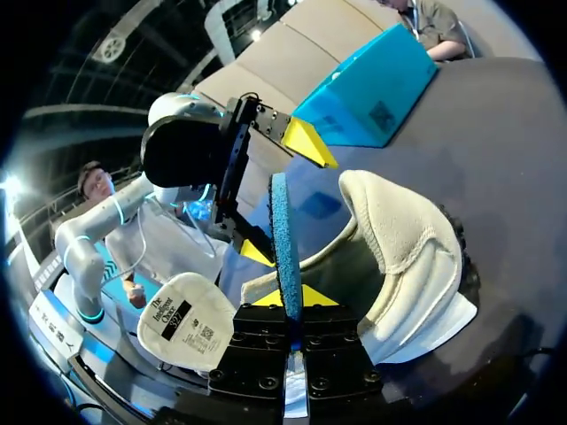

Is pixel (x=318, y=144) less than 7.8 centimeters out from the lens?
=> no
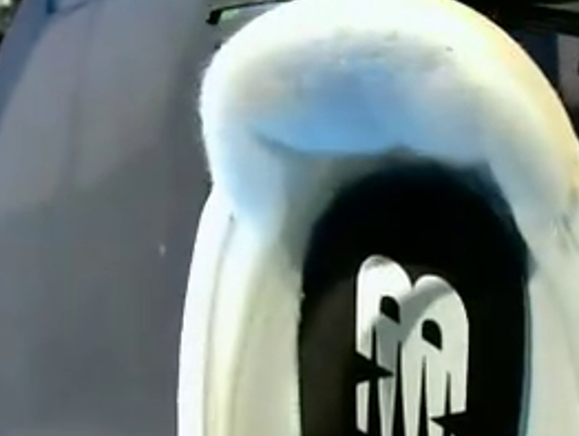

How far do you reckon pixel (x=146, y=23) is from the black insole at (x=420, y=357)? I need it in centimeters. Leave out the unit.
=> 25.8
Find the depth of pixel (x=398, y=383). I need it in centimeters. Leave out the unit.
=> 10.7
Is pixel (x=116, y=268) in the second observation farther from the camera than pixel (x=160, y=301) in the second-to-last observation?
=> yes
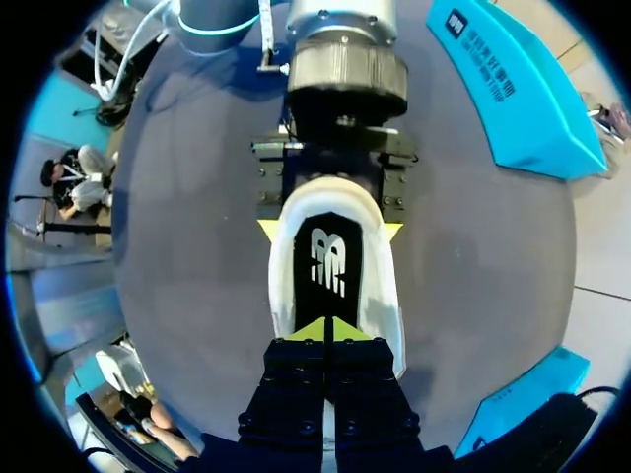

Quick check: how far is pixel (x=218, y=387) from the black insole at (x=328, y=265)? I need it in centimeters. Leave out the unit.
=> 26.1
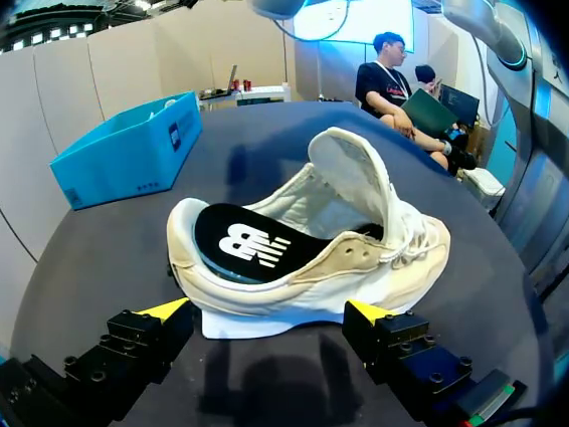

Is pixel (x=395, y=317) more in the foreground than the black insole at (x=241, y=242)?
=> yes
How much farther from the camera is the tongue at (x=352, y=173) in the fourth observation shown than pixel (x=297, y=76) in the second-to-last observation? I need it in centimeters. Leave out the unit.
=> 7.1
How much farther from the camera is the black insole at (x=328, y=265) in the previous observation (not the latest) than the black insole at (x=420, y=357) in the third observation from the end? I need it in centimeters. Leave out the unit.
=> 6.7
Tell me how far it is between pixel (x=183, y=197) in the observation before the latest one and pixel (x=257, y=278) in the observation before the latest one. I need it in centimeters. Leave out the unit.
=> 14.5
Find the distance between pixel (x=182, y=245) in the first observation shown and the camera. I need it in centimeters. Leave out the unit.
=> 77.5
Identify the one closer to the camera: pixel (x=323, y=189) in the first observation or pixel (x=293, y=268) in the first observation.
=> pixel (x=293, y=268) in the first observation
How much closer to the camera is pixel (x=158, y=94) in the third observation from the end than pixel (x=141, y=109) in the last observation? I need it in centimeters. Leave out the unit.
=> 28.1
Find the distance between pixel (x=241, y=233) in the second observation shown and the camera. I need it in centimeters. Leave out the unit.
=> 8.4
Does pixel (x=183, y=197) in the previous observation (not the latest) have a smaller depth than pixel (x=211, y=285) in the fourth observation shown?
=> no
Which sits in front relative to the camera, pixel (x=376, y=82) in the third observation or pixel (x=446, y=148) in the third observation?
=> pixel (x=376, y=82) in the third observation
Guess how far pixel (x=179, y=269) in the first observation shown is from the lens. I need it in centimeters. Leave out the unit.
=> 76.5
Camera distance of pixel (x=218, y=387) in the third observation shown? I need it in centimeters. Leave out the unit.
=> 22.0
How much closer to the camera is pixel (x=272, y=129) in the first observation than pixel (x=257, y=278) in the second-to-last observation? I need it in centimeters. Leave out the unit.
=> 9.0
